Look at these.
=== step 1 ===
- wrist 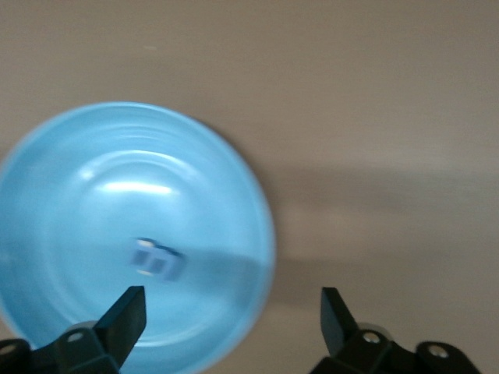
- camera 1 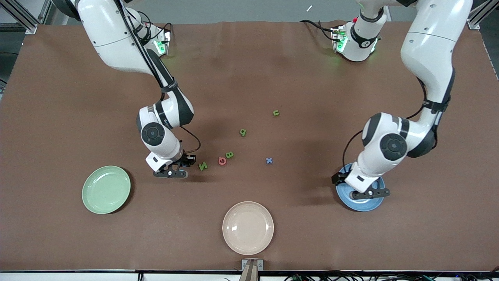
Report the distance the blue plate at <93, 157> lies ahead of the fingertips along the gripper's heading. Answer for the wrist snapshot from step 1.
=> ~0.064 meters
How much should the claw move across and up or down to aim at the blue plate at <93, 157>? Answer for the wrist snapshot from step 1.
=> Left 0.107 meters, then up 0.081 meters
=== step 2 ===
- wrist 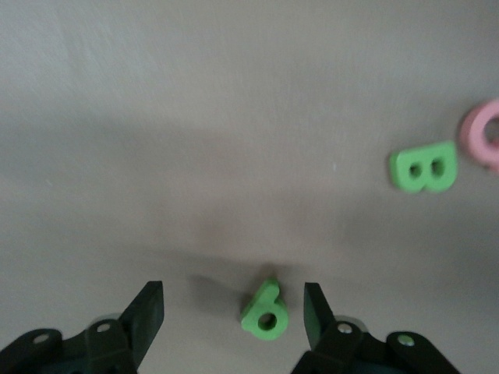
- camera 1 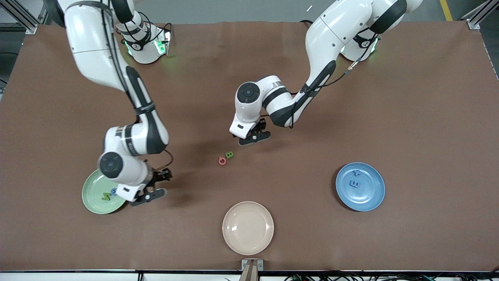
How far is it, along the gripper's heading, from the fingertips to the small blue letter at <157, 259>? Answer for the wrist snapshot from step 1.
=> ~0.059 meters
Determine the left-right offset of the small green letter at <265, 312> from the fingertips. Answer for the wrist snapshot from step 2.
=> Right 0.018 meters
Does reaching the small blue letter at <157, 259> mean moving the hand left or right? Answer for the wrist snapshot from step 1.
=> Left
